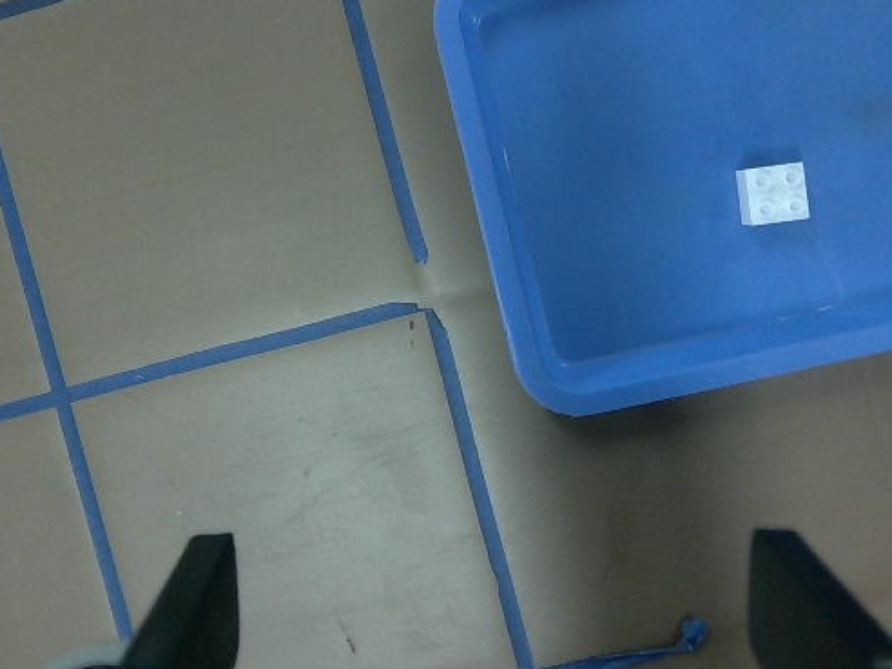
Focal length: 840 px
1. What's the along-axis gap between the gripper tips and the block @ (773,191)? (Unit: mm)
Approximately 316 millimeters.
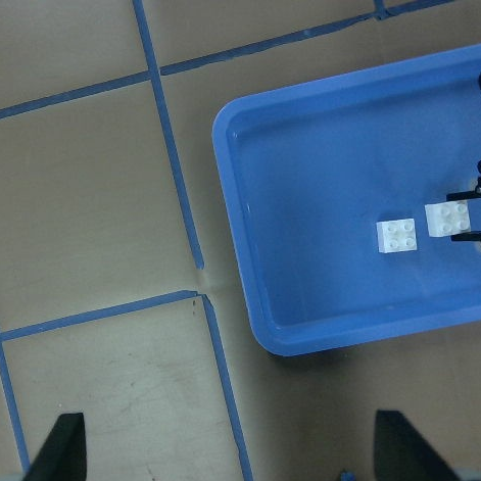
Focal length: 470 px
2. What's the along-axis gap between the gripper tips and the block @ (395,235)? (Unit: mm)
Approximately 323 millimeters.
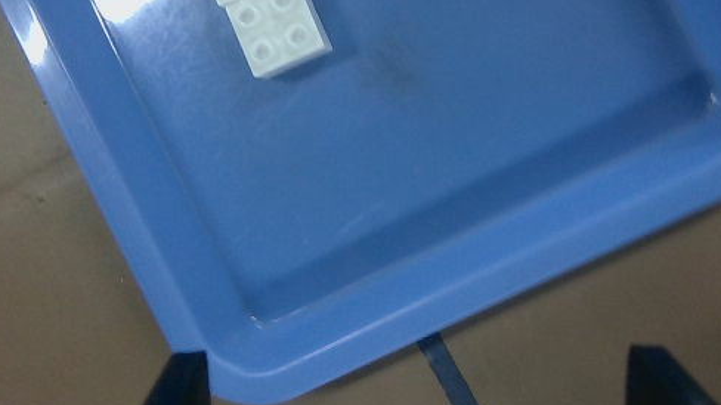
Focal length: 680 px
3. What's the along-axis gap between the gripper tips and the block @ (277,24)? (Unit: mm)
Approximately 124 millimeters.
